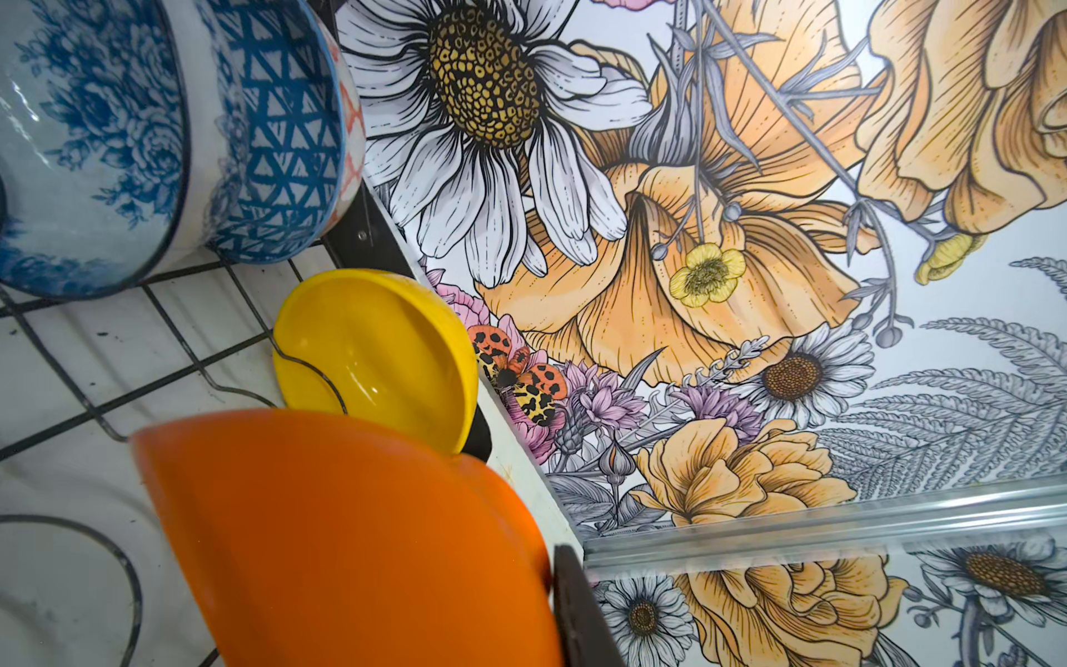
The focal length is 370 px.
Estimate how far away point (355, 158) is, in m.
0.166
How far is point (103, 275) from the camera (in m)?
0.123
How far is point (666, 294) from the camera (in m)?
0.368
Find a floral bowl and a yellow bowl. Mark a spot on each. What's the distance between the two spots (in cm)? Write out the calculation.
Floral bowl: pixel (124, 133), depth ≈ 14.6 cm
Yellow bowl: pixel (361, 320), depth ≈ 20.2 cm
Offset in the image plane ≈ 9.4 cm
Depth offset = 20.2 − 14.6 = 5.6 cm
Total distance = √(offset in the image plane² + depth offset²) = √(9.4² + 5.6²) = 10.9 cm
